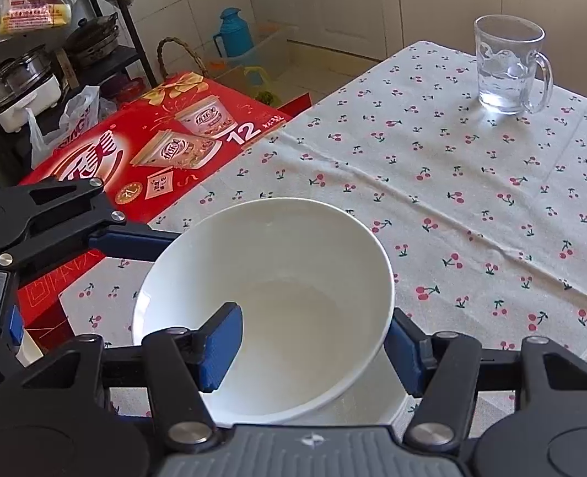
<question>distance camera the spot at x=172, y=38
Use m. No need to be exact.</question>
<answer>1.36</answer>
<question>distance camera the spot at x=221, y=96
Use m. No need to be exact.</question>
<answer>0.60</answer>
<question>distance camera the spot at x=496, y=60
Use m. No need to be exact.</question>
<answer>0.36</answer>
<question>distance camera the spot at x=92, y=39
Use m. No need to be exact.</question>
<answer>1.17</answer>
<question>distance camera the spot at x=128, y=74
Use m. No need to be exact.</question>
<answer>1.49</answer>
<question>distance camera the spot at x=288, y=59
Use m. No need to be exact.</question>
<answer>1.72</answer>
